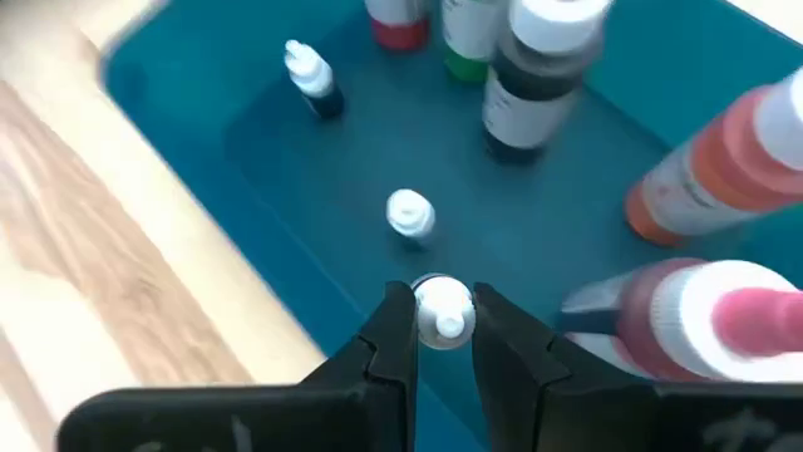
**Suppose a radar at the camera lens pinged once. Would the echo off the small white-capped bottle located at (310, 69) arrive before the echo off the cap located at (556, 25)? Answer in JSON.**
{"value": "no"}

**For someone behind the camera facing the same way, is the cap located at (556, 25) on their left-hand side? Answer in JSON.**
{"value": "no"}

**Seen from the camera, does reaching the cap located at (556, 25) from its left put the hand between the small white-capped bottle located at (310, 69) and the cap located at (556, 25)? Answer in JSON.**
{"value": "yes"}

**Of the statements the small white-capped bottle located at (310, 69) is nearer or the cap located at (556, 25) is nearer, regarding closeness to the lens, which one holds? Answer in JSON.**
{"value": "the cap is nearer"}

